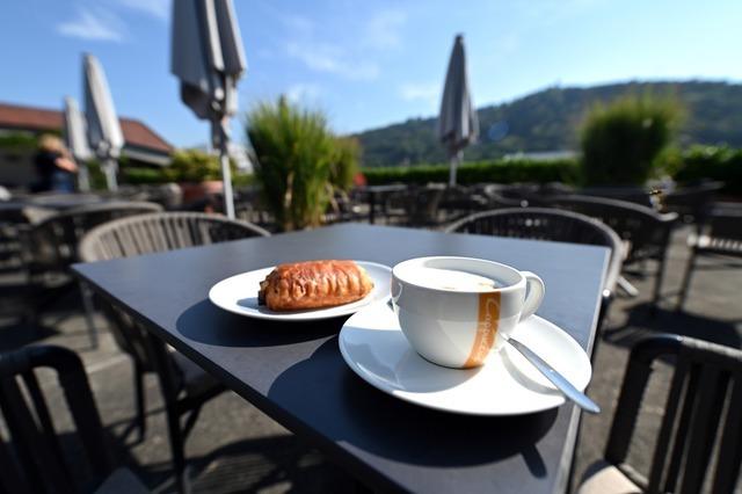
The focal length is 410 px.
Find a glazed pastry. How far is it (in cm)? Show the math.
Location: (313, 285)
Edge pixels: (257, 293), (370, 278)
Size in the image = √((370 - 257)² + (293 - 278)²) = 114 px
Actual size ≈ 10.4 cm
Depth = focal length × actual size / size in the image = 410 × 10.4 / 114 = 37.4 cm
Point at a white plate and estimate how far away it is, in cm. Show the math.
Location: (457, 385)
Edge pixels: (343, 355), (589, 380)
Size in the image = √((589 - 343)² + (380 - 355)²) = 247 px
Actual size ≈ 15.8 cm
Depth = focal length × actual size / size in the image = 410 × 15.8 / 247 = 26.2 cm
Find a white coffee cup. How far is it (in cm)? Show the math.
Location: (462, 306)
Edge pixels: (394, 310), (540, 302)
Size in the image = √((540 - 394)² + (310 - 302)²) = 146 px
Actual size ≈ 9.4 cm
Depth = focal length × actual size / size in the image = 410 × 9.4 / 146 = 26.4 cm
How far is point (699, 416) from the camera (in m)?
0.428
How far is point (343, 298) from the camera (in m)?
0.381
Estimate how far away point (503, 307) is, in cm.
25.5
